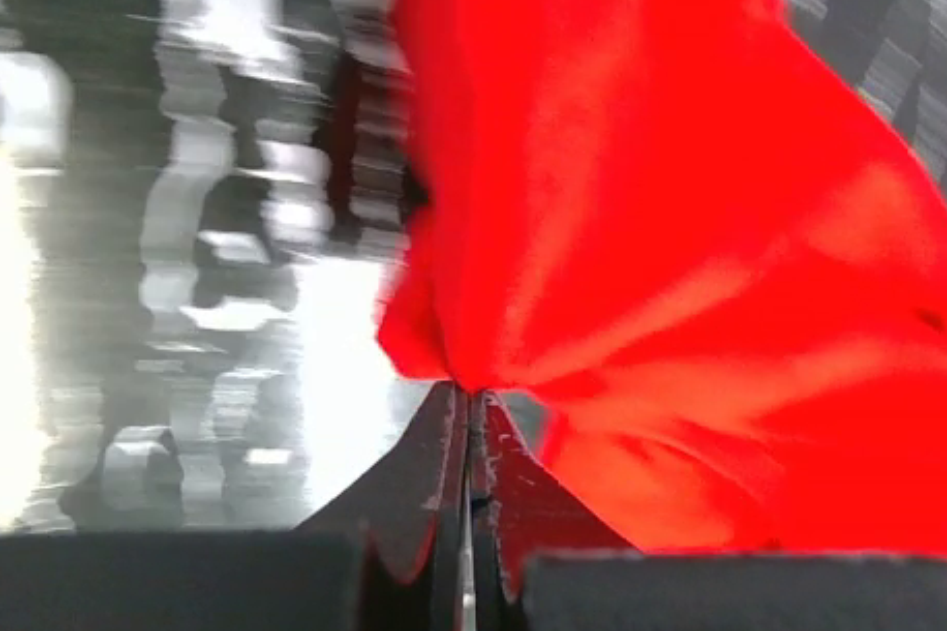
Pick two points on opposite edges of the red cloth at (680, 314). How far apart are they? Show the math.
True span ~ 15.9 cm
Opposite edges: (545, 402), (916, 164)
Span in pixels = sqrt((916 - 545)**2 + (402 - 164)**2) = 441 px
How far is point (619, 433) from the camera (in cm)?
28.7
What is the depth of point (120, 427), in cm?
23.6
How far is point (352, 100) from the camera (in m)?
0.231
